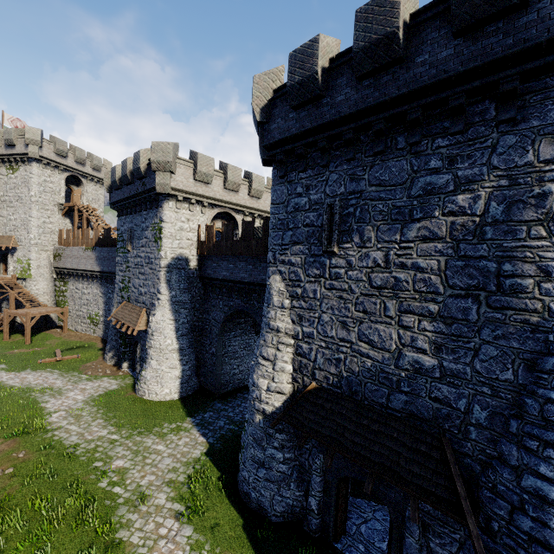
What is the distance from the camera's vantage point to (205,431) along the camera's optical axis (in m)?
15.6

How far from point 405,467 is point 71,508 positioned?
39.8 feet

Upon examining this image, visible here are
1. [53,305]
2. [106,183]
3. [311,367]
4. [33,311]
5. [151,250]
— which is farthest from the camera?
[53,305]

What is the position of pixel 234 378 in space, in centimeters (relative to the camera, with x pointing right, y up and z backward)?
(-324, -769, -2095)

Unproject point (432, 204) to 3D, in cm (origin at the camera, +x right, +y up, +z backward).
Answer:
(422, 196, -752)

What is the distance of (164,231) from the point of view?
62.1 ft

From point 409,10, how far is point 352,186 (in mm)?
4681

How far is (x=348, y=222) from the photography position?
925 centimetres

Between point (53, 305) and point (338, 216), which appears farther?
point (53, 305)

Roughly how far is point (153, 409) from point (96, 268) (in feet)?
64.8

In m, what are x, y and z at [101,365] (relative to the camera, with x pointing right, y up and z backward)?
(-15.28, -7.73, -24.14)

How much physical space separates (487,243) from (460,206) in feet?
3.77

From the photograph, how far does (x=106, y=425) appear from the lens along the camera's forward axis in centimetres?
1566

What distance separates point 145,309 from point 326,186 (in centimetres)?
1673

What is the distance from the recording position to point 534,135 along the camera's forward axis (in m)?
6.13

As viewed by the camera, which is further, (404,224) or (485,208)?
(404,224)

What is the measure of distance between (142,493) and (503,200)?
51.9ft

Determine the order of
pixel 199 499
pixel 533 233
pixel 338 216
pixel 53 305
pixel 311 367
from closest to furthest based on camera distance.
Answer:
pixel 533 233, pixel 338 216, pixel 311 367, pixel 199 499, pixel 53 305

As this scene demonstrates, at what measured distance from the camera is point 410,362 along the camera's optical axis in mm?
7879

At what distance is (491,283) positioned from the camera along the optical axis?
6641mm

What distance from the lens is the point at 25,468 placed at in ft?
40.1

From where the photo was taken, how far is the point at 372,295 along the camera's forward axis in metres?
8.66
